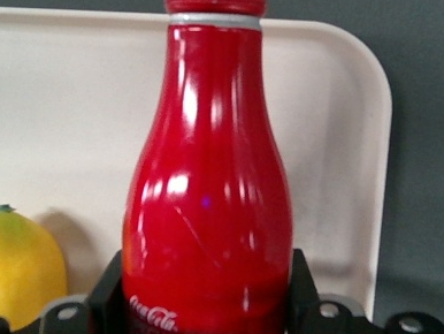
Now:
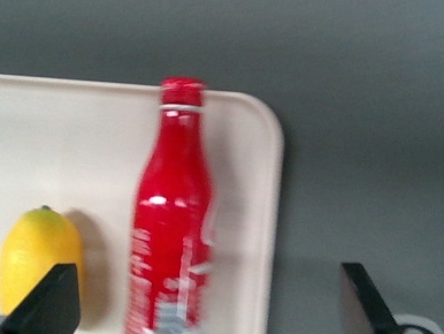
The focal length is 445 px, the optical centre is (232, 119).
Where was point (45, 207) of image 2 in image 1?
[4, 208]
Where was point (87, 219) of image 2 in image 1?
[77, 226]
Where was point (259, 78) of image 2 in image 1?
[353, 0]
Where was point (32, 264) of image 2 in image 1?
out of view
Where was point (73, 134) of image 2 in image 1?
[54, 93]
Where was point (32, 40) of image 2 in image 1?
out of view
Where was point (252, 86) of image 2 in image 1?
[341, 13]
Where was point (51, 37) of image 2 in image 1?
out of view
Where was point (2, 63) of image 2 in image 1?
out of view
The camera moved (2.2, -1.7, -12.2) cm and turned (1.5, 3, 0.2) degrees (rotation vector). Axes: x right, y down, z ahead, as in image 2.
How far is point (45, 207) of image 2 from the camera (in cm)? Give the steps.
In image 1: (4, 208)
Lens distortion: small
With the camera's turn undone = (4, 208) rotated by (-1.5, -3, -0.2) degrees = (-27, 224)
Parallax in x = -27 − 45 = -72 px
Pixels from centre = -27 − 232 = -259 px
Depth = (focal length × move right − pixels from centre × move ahead) / parallax = (445 × 2.2 − (-259) × (-12.2)) / (-72) = (979 − 3159.8) / (-72) = -2180.8 / (-72) = 30.3 cm
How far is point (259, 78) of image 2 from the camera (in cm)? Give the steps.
In image 1: (353, 0)
Lens distortion: small
With the camera's turn undone = (353, 0) rotated by (-1.5, -3, -0.2) degrees = (327, 13)
Parallax in x = 327 − 259 = 68 px
Pixels from centre = 327 − 232 = 95 px
Depth = (focal length × move right − pixels from centre × move ahead) / parallax = (445 × 2.2 − 95 × (-12.2)) / 68 = (979 − (-1159)) / 68 = 2138 / 68 = 31.4 cm
